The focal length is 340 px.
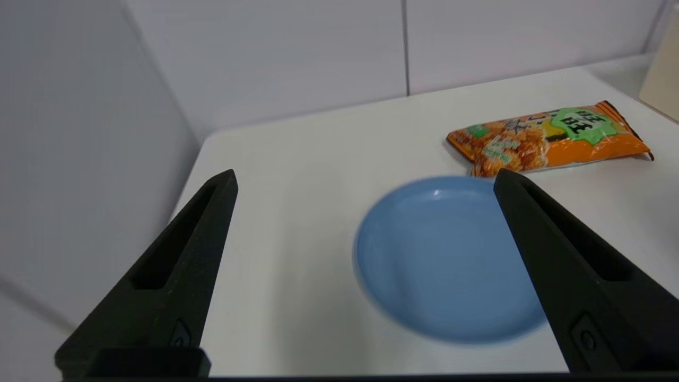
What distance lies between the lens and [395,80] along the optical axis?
1.904 ft

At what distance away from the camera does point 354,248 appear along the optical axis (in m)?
0.347

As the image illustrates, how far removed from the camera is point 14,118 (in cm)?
28.7

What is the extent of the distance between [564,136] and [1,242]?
1.768 ft

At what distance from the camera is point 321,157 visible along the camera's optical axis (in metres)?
0.506

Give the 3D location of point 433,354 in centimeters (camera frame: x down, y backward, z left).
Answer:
(13.0, -28.0, -7.3)

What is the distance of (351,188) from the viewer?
1.461 feet

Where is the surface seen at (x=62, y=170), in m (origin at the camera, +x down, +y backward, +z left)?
(-0.025, -0.324, 0.270)

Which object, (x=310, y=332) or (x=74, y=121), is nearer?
(x=310, y=332)

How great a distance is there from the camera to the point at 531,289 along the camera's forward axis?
302 mm

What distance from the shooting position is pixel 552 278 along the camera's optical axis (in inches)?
3.47

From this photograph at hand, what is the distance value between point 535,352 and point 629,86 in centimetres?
46.7

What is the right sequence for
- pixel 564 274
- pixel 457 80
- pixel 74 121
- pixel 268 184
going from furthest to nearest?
pixel 457 80
pixel 268 184
pixel 74 121
pixel 564 274

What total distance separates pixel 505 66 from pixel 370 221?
0.406 m

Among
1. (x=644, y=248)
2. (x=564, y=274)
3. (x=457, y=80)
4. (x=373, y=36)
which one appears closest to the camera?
(x=564, y=274)

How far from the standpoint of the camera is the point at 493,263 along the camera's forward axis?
1.077ft

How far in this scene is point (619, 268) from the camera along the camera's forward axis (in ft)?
0.254

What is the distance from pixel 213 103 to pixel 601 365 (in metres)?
0.614

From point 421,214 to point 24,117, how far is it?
1.267 ft

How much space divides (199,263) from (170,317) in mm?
18

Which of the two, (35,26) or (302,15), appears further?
(302,15)

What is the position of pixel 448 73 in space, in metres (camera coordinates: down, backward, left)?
(-0.207, -0.577, -0.176)
